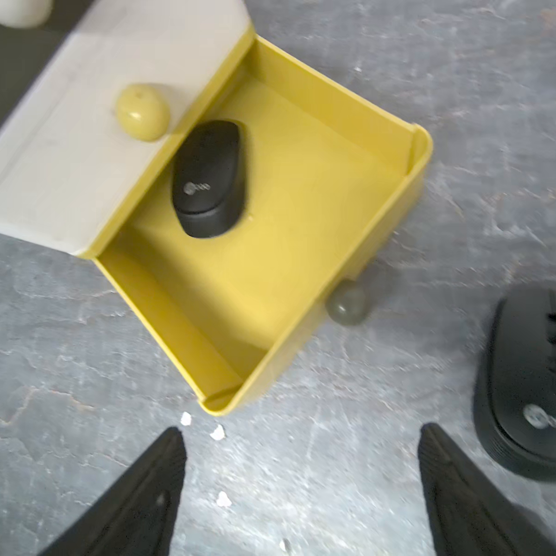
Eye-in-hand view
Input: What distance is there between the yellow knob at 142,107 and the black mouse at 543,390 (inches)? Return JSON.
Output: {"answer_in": 10.0}
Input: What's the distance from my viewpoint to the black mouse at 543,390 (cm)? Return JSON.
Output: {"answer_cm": 16.1}
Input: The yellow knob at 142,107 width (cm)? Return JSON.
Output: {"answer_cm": 2.7}
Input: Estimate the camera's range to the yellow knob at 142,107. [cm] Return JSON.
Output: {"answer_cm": 17.0}
